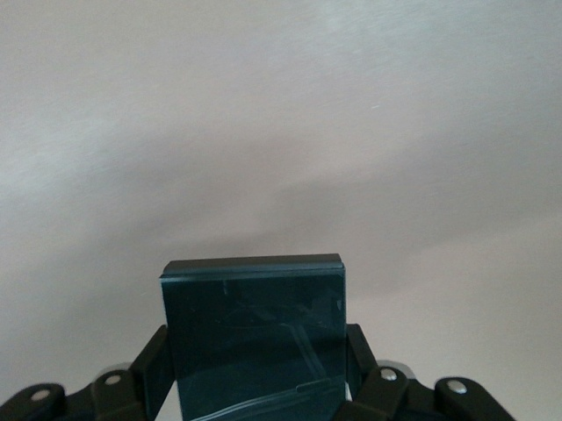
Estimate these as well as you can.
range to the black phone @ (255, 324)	13 cm.
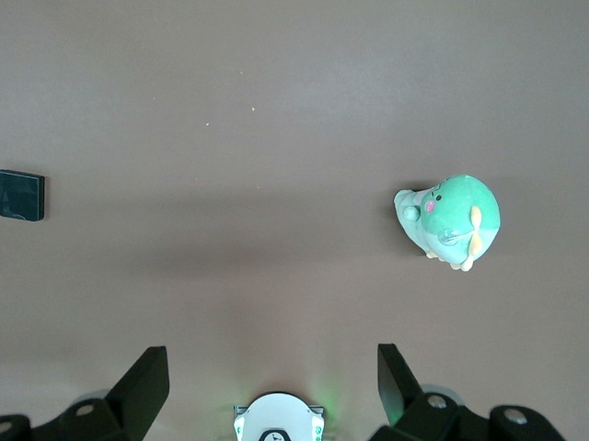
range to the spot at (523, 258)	66 cm.
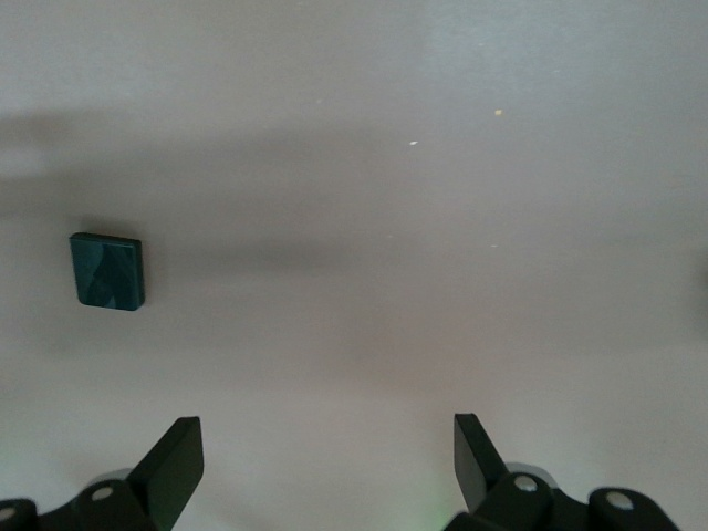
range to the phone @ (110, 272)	47 cm.
